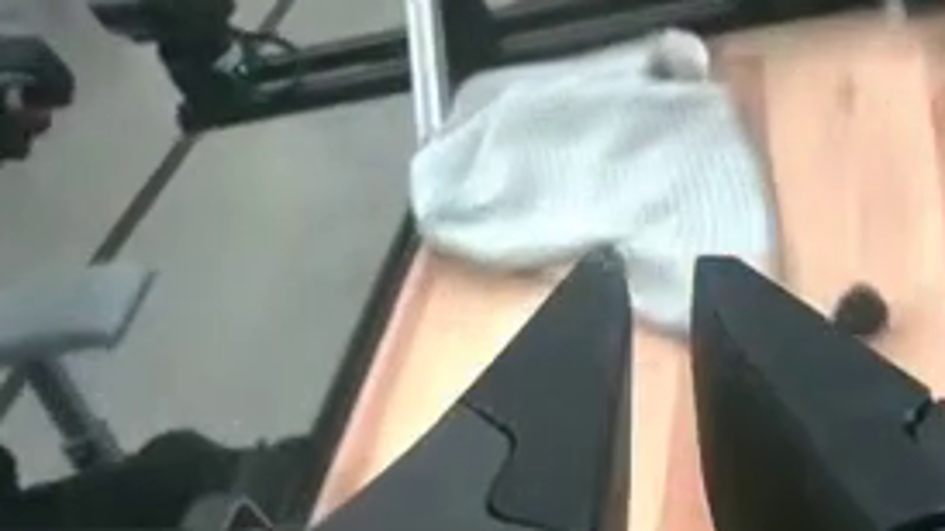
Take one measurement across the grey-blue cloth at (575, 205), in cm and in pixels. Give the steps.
True span: about 20.7 cm
Opposite edges: (424, 240), (760, 163)
Span in pixels = sqrt((760 - 424)^2 + (240 - 163)^2) = 345 px
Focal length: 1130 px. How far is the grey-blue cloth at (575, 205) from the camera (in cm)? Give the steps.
Depth = focal length * true span / span in pixels = 1130 * 20.7 / 345 = 67.8 cm
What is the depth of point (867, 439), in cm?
6.8
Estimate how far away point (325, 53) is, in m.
0.939
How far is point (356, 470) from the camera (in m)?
0.580
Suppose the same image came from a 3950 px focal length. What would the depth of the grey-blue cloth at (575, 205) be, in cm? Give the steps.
Depth = focal length * true span / span in pixels = 3950 * 20.7 / 345 = 237.0 cm
